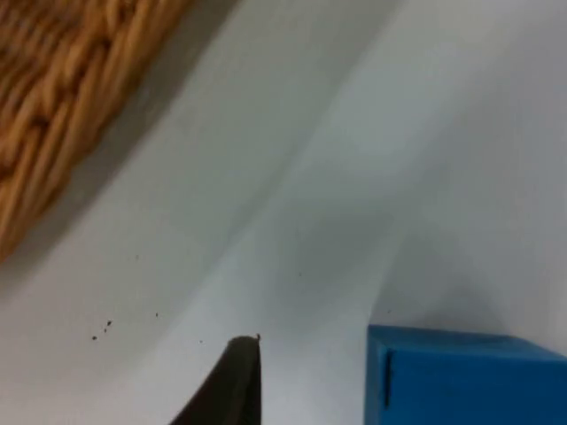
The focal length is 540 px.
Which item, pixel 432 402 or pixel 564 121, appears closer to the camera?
pixel 432 402

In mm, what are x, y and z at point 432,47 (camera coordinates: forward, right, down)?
(186, 51, -62)

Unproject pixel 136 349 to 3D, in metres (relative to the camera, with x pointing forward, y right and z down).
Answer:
(0.186, -0.050, 0.042)

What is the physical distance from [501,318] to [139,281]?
0.401 feet

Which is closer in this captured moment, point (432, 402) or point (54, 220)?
point (432, 402)

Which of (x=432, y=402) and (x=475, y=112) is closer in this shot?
(x=432, y=402)

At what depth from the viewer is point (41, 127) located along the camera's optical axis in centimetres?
12.9

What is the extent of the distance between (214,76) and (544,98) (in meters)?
0.11

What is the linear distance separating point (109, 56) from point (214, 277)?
82mm

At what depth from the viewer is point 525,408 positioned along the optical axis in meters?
0.13

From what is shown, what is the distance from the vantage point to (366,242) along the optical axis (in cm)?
18.3

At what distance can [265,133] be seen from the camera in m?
0.19

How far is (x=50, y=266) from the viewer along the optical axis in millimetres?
190

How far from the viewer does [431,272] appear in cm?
18.1

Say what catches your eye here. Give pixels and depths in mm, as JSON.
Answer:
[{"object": "blue cube", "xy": [461, 376], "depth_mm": 131}]

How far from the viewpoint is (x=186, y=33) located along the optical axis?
0.19 meters

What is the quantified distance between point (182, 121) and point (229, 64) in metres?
0.03

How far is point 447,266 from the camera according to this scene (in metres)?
0.18
